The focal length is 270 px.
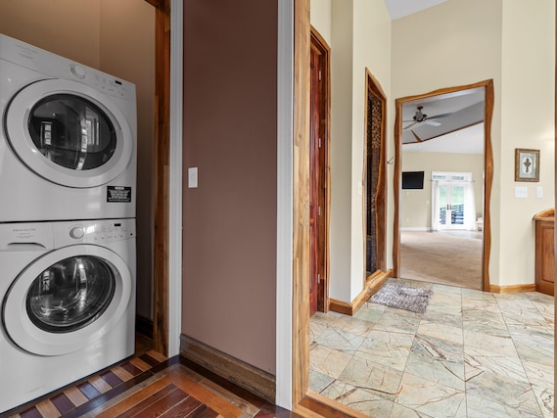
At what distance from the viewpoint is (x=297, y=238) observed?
1.25m

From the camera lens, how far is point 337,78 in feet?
7.87

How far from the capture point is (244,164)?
1.37 m

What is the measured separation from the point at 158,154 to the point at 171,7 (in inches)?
34.5

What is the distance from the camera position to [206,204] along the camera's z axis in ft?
4.99

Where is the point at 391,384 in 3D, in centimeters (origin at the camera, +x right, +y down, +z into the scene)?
(60, 94, 145)

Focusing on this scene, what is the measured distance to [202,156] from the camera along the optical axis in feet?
5.04

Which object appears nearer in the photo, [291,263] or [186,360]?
[291,263]

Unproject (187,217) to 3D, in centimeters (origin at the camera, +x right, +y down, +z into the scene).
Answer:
(-55, 5, 161)

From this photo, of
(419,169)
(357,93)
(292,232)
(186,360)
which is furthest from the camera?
(419,169)

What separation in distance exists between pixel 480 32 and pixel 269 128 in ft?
11.1

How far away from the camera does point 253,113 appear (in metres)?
1.33

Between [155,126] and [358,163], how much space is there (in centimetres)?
176

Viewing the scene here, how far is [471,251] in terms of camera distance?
5.63 m

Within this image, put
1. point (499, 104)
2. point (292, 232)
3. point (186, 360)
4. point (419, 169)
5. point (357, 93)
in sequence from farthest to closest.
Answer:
point (419, 169) > point (499, 104) > point (357, 93) > point (186, 360) > point (292, 232)

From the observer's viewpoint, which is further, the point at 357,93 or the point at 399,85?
the point at 399,85

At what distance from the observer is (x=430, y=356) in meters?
1.73

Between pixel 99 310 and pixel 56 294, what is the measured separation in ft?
0.76

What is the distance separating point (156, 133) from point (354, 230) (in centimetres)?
180

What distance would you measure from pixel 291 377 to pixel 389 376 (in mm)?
649

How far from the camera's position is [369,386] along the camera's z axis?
4.71 feet

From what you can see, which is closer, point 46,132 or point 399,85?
point 46,132

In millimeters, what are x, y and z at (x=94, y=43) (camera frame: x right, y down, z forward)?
(-1513, -1357, 2171)
